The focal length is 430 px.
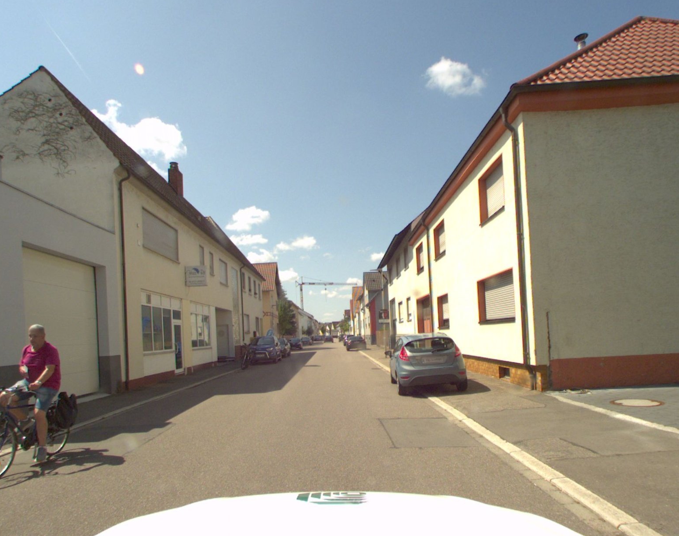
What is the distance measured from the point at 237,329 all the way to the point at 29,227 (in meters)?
20.1

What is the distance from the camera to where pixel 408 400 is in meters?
9.42

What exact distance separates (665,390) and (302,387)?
849cm

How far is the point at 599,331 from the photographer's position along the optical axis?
30.5 ft

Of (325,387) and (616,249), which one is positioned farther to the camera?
(325,387)

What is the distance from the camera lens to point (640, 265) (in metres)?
9.53

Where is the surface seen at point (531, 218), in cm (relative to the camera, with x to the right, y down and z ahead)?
(417, -100, 967)

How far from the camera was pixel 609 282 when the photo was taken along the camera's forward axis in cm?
945

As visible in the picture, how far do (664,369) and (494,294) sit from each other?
422 centimetres

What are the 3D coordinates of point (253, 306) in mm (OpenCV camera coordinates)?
(-7203, 3227, 34864)

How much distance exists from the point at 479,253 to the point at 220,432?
9162mm

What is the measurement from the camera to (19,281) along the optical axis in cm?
865

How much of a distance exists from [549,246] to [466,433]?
5.14 meters

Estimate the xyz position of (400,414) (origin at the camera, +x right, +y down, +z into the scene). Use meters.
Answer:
(1.13, 2.71, 7.68)

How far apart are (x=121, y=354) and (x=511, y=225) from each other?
11.6 m

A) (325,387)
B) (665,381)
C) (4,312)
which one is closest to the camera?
(4,312)

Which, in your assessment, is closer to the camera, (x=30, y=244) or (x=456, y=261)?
(x=30, y=244)

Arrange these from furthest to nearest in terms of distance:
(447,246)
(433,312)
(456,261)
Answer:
1. (433,312)
2. (447,246)
3. (456,261)

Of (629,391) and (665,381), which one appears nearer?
(629,391)

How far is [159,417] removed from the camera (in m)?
8.11

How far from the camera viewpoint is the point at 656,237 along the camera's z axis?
31.5ft

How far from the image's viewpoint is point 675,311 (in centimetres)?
934

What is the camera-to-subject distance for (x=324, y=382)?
43.7 ft
